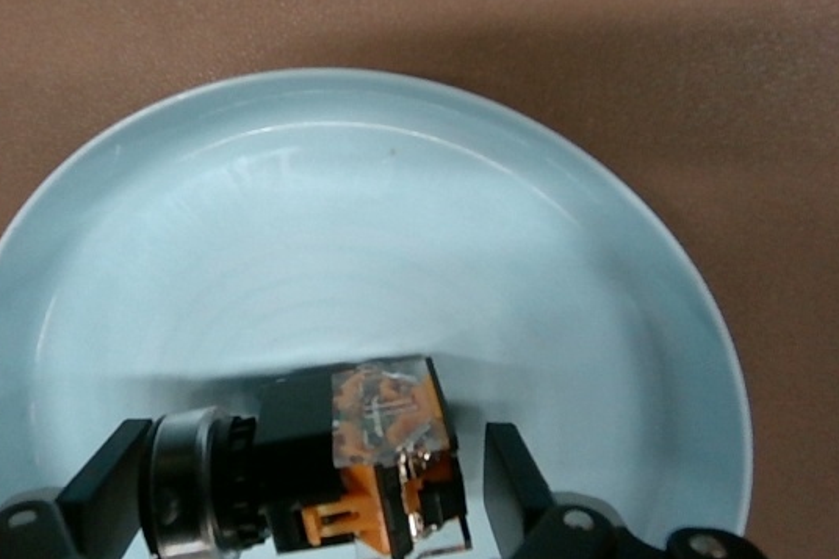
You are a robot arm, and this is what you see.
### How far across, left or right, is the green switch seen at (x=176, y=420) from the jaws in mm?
Not found

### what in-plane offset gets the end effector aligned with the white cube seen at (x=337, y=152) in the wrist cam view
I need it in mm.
No white cube visible

### Point to the orange switch, then give the depth in mm.
(x=352, y=467), 121mm

### At which pixel can you see the pale blue dish, and how far away, in mm?
(x=321, y=209), 143mm

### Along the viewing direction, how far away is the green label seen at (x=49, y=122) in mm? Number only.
No green label visible

